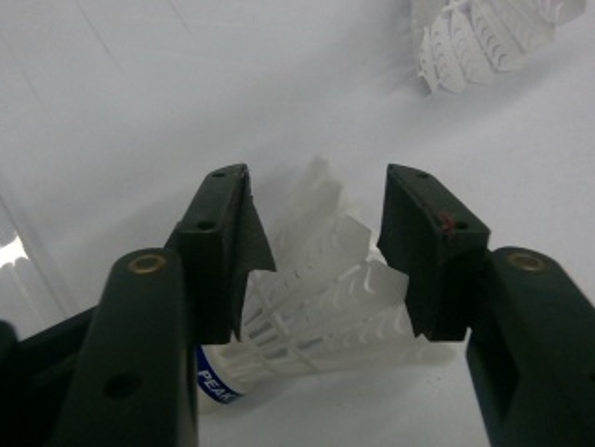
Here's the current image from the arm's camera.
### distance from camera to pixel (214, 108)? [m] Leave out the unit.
0.15

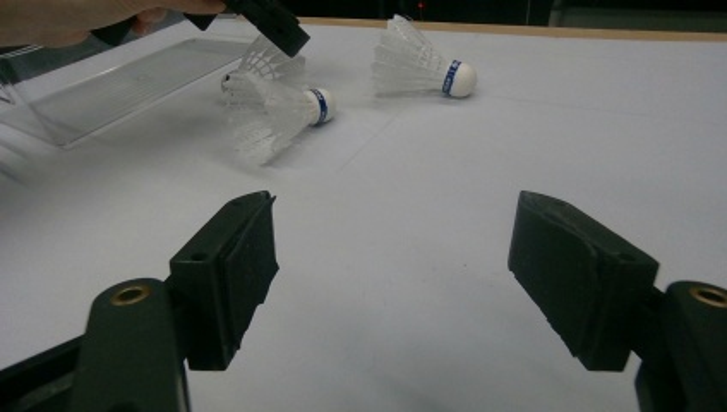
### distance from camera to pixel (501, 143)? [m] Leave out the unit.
0.25

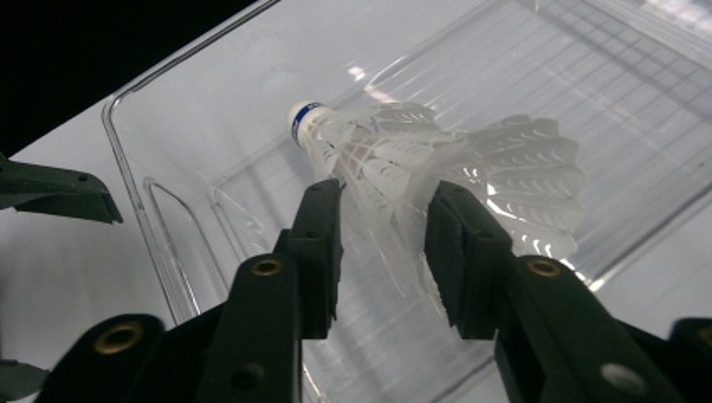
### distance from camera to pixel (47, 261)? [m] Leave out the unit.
0.22

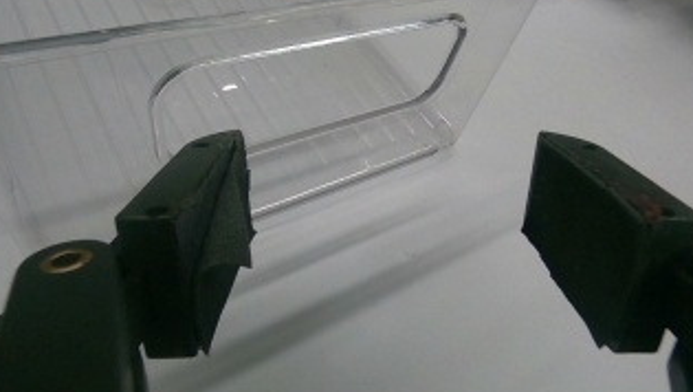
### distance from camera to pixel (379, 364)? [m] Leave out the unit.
0.14

